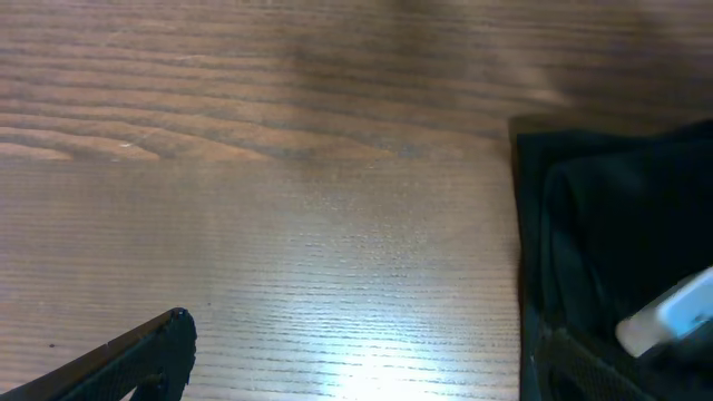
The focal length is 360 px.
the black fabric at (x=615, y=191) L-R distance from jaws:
right 0.174 m
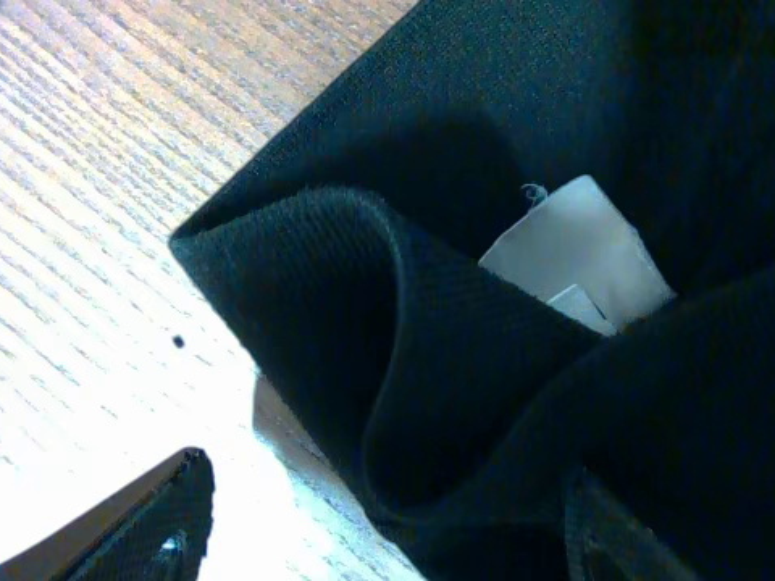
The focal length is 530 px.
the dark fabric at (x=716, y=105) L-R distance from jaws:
right 0.054 m
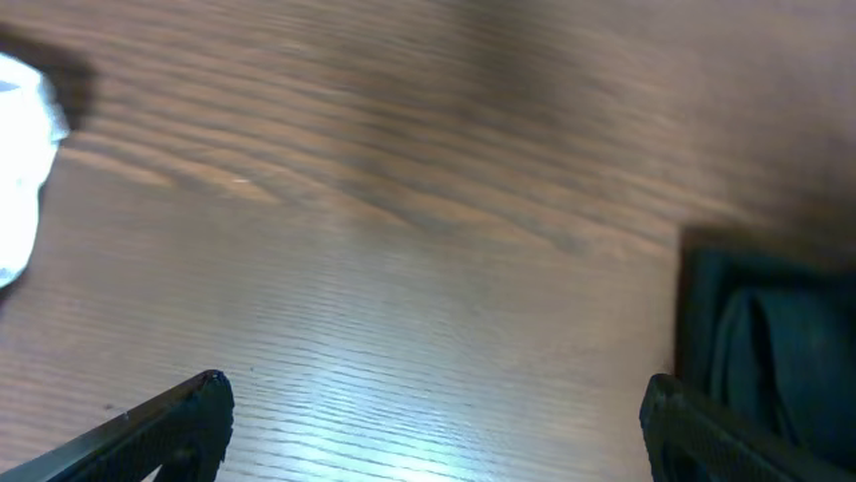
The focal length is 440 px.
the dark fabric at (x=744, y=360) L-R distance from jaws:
right 0.174 m
